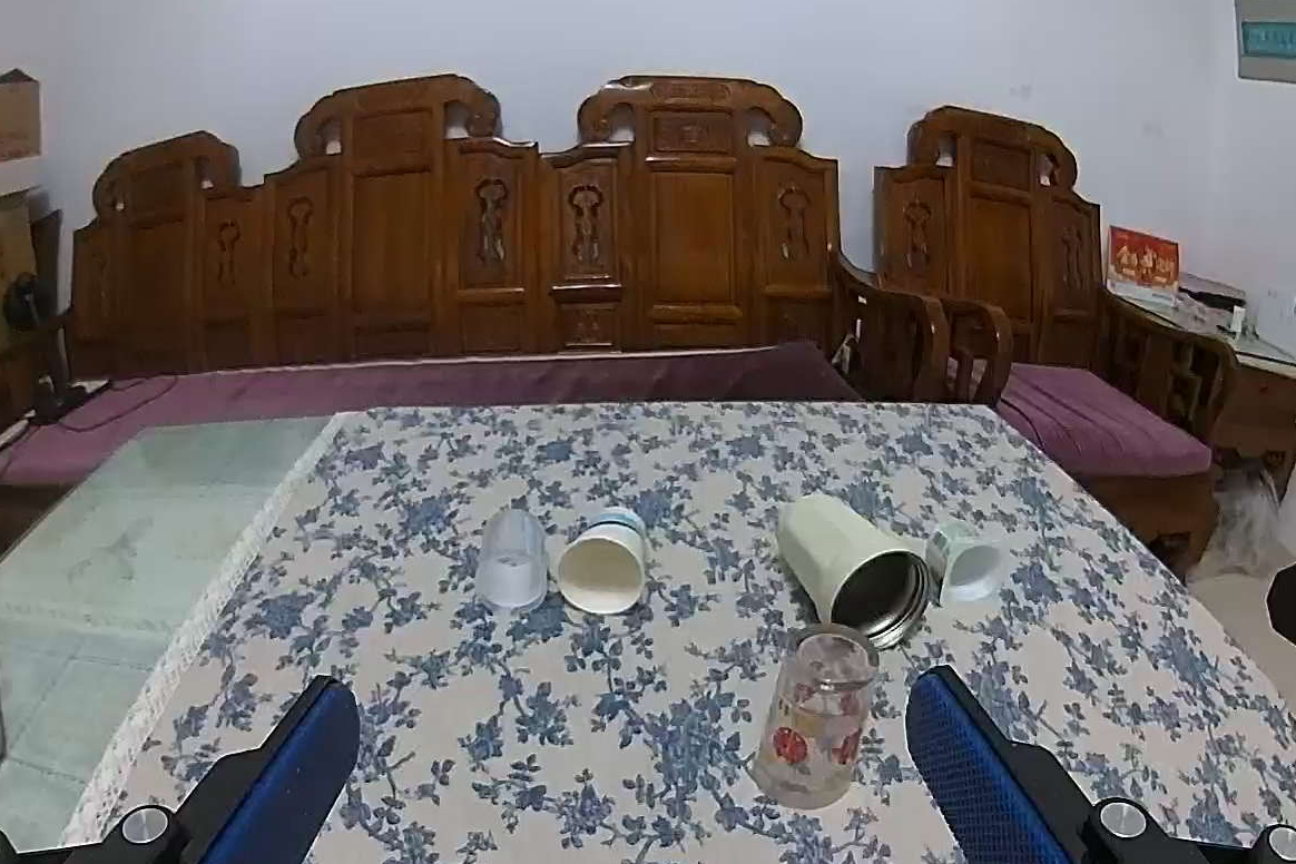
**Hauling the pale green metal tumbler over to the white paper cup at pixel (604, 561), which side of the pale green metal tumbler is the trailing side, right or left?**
right

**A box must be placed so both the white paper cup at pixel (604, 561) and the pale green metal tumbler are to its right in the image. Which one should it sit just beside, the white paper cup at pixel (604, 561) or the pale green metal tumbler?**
the white paper cup

